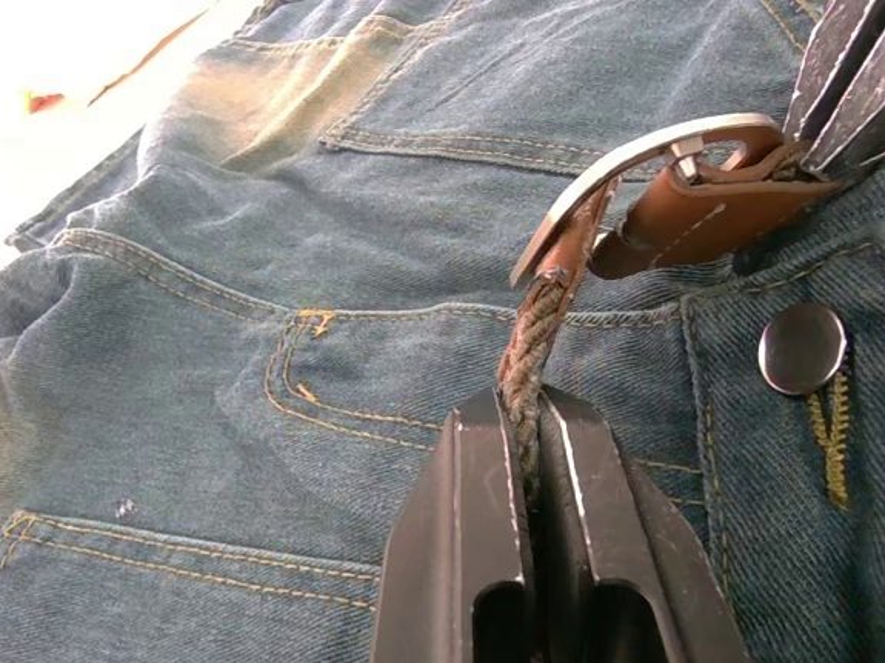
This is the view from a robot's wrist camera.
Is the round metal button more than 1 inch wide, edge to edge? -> No
